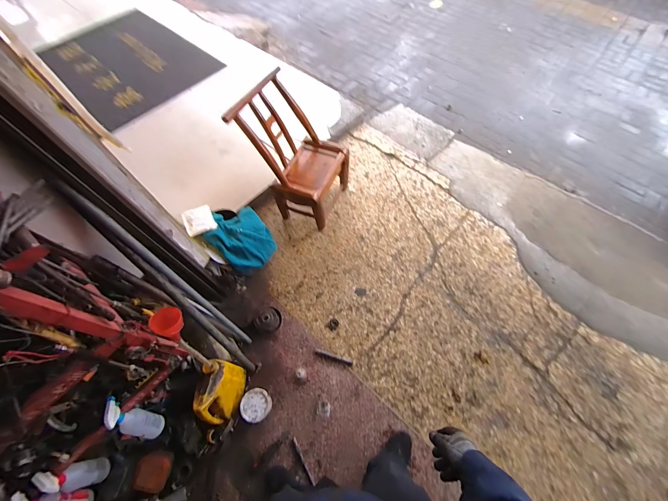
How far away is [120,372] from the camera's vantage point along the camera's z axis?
925 mm

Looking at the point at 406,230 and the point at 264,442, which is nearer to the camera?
the point at 264,442

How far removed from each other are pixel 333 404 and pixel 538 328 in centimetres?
115.2

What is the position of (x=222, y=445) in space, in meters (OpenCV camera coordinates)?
(-0.460, 0.800, 1.170)

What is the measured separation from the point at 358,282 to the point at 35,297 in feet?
4.23

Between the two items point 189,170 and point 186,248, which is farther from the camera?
point 189,170

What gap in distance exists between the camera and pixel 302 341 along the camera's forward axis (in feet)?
4.77

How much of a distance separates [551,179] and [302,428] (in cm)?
256.4

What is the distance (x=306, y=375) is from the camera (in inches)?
53.89

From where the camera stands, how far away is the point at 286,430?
1278mm

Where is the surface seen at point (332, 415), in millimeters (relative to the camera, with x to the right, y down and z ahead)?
(-6, 753, 1304)

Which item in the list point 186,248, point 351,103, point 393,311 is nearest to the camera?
point 186,248

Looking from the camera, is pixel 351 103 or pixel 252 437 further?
pixel 351 103

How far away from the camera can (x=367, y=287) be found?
158.7 cm

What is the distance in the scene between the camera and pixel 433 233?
1.77 metres

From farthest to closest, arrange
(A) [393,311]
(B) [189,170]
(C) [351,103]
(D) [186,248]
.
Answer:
(C) [351,103] → (B) [189,170] → (A) [393,311] → (D) [186,248]

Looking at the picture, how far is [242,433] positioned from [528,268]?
71.25 inches

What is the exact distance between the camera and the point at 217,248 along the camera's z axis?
1.38 metres

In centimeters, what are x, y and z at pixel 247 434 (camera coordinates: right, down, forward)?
(-38.2, 80.6, 125.0)

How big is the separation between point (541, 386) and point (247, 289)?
1.58 m

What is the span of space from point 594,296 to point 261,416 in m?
1.88

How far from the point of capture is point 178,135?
178.2cm

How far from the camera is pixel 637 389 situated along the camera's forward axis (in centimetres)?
142.2
